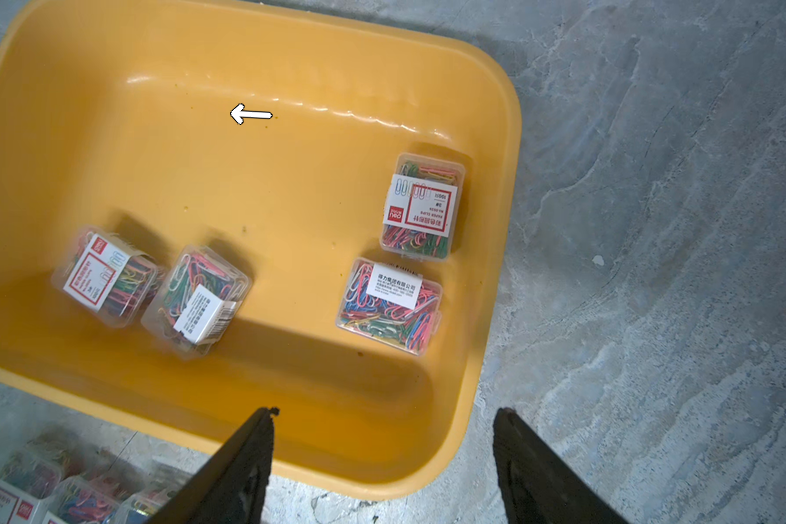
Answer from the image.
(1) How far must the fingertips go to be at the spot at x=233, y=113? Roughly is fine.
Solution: 267 millimeters.
